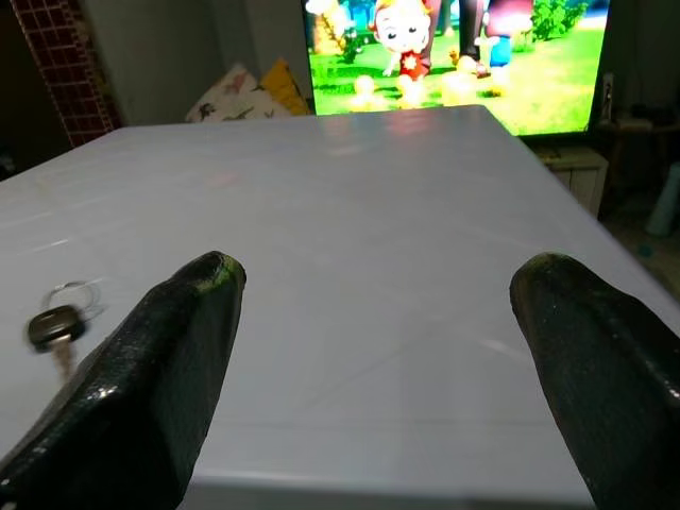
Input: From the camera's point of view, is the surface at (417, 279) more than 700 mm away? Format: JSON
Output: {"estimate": false}
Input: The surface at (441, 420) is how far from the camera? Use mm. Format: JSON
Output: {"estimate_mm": 201}
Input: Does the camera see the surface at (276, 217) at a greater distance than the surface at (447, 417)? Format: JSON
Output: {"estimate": true}
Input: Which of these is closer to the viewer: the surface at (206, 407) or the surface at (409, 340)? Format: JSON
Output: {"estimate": "surface at (206, 407)"}
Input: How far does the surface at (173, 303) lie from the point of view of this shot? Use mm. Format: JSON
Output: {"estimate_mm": 72}
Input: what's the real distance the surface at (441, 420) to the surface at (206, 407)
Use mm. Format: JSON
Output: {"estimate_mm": 151}
